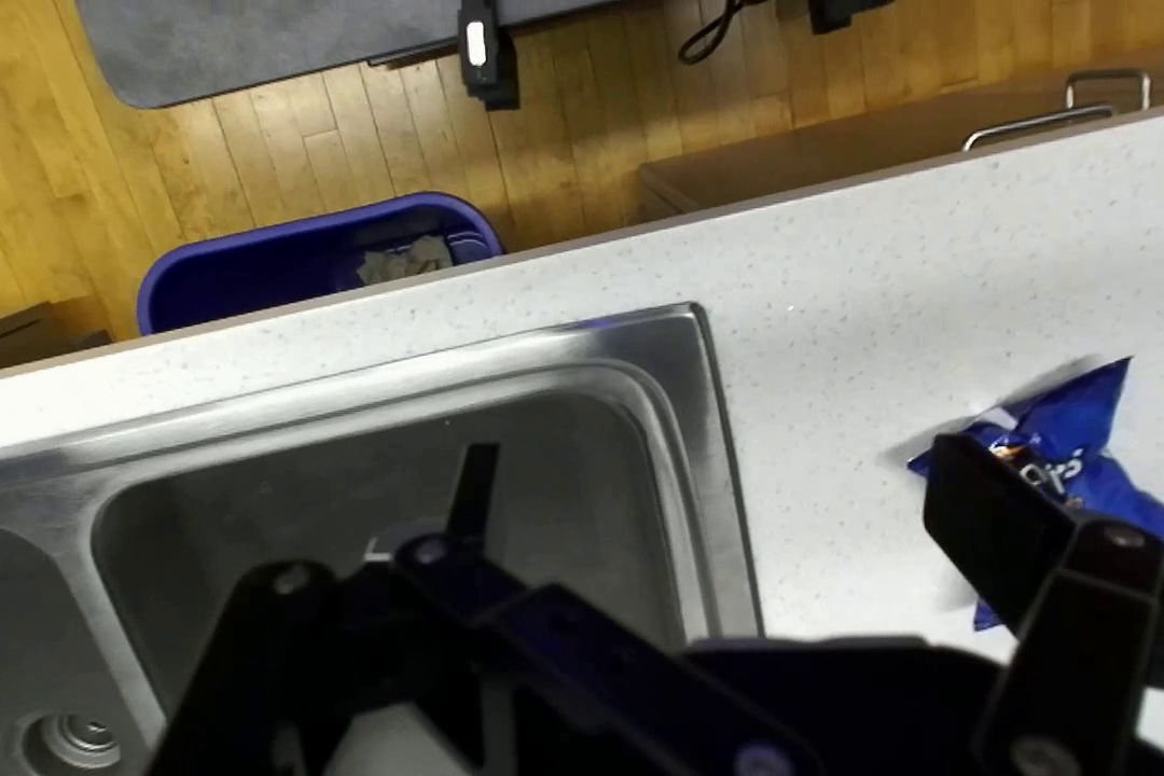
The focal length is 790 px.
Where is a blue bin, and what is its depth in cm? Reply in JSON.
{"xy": [302, 231], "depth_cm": 81.8}
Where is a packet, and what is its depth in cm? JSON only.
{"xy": [1089, 415], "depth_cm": 43.4}
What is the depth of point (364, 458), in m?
0.60
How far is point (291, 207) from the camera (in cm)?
127.4
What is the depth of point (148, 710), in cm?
53.2
